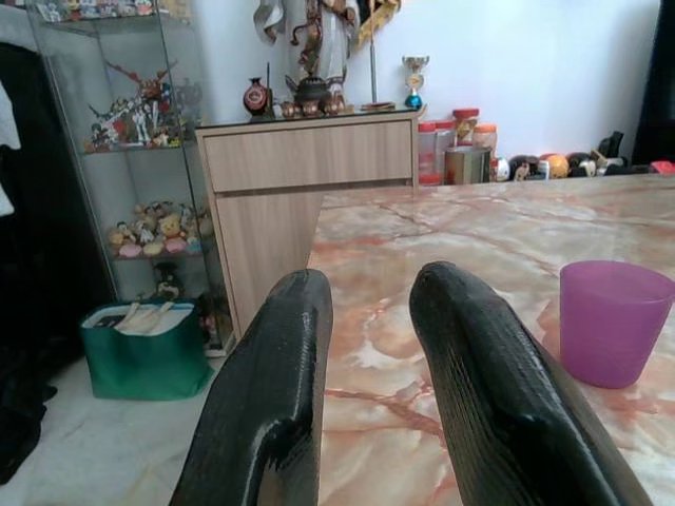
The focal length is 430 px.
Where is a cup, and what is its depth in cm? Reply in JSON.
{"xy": [615, 320], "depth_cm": 29.4}
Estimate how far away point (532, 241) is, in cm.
62.7
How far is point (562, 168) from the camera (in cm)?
157.2
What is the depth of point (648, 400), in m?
0.31
